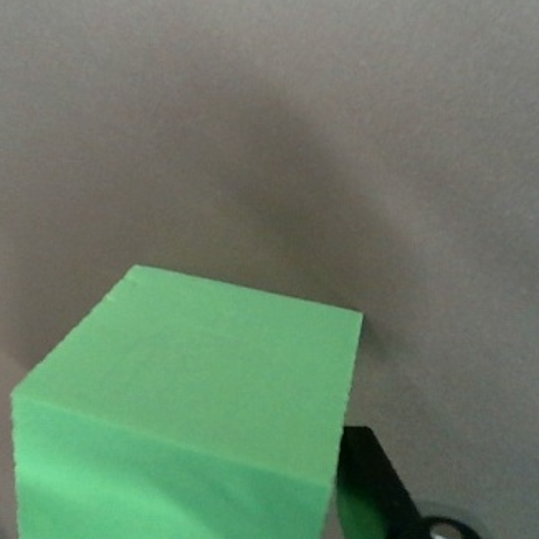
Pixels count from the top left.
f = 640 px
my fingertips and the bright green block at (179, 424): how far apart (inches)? about 2.2 in
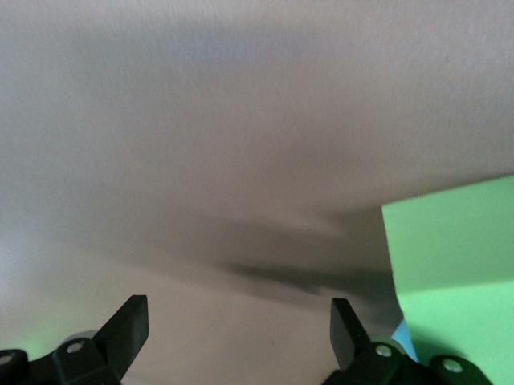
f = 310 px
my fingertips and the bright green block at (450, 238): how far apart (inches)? about 4.2 in
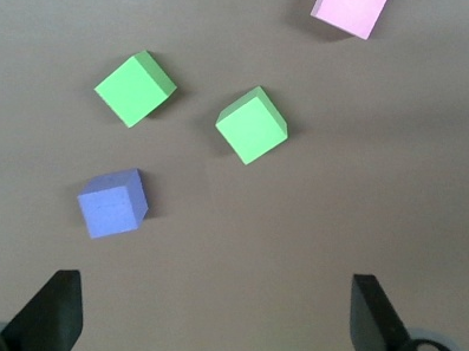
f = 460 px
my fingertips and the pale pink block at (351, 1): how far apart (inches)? about 15.6 in
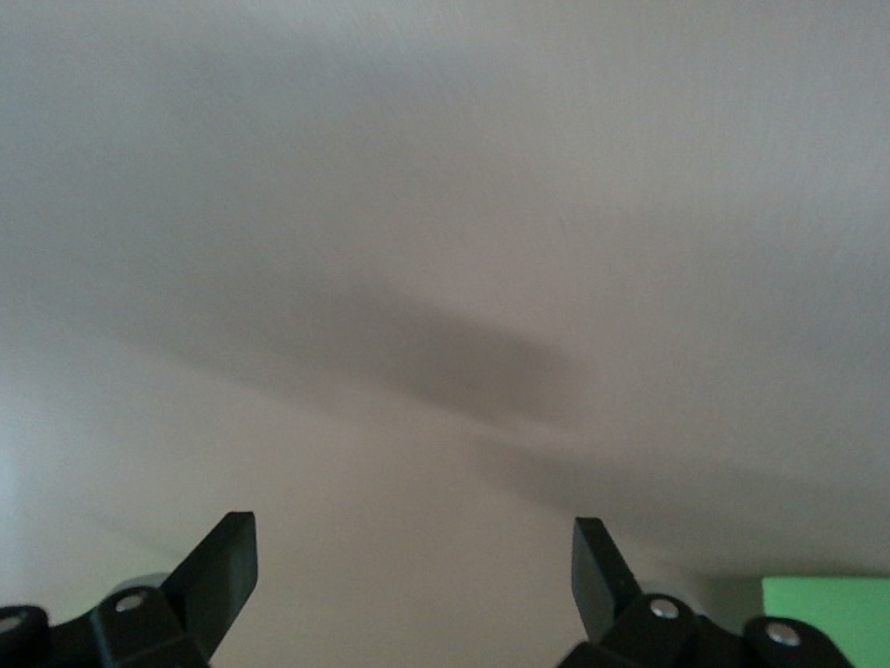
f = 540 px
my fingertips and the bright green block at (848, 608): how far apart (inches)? about 7.0 in
